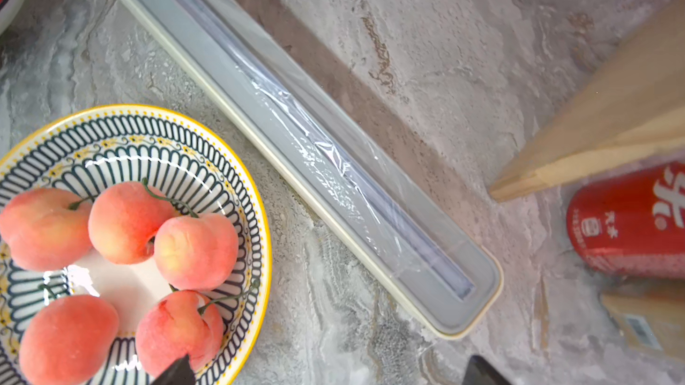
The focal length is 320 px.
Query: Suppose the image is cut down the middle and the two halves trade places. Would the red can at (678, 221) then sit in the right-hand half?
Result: no
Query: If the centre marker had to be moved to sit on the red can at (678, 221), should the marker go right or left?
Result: right
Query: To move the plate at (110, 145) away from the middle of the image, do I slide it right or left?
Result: left
